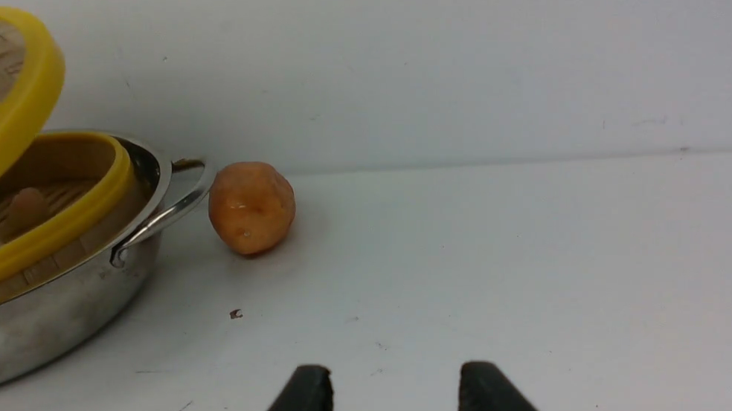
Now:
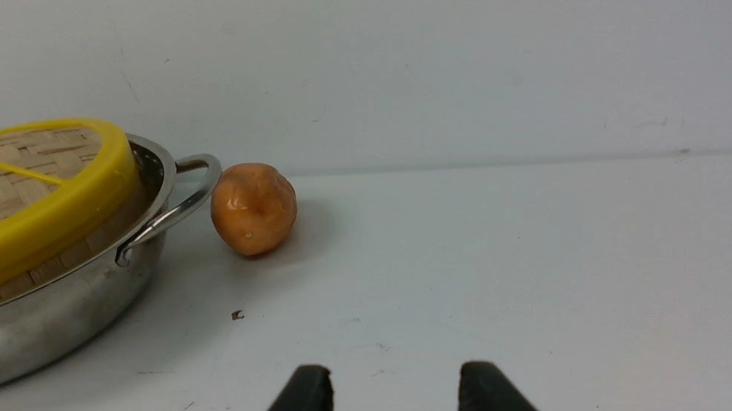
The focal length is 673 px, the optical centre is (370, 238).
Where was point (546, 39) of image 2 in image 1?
[545, 36]
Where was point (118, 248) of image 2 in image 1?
[113, 248]
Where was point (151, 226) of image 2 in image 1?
[146, 226]
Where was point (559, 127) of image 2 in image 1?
[558, 125]
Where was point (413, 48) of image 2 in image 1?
[411, 46]
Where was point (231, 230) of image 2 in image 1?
[229, 228]
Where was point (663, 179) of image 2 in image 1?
[663, 177]
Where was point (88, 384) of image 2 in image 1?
[84, 385]
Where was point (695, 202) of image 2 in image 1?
[695, 200]
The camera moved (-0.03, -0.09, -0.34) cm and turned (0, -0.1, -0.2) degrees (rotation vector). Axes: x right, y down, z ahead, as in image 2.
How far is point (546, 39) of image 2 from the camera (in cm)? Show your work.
In image 1: (545, 36)
Lens distortion: small
Without the rotation = (545, 36) rotated by (0, 0.1, 0.2) degrees = (547, 37)
Shift in y = 37 - 39 = -2 px, too small to triangulate
Depth by eye ≈ 50.9 cm
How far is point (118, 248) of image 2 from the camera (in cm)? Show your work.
In image 1: (113, 248)
Lens distortion: small
Without the rotation = (113, 248) rotated by (0, 0.1, 0.2) degrees = (114, 247)
Shift in x = 114 - 118 = -4 px, too small to triangulate
Depth by eye ≈ 38.0 cm
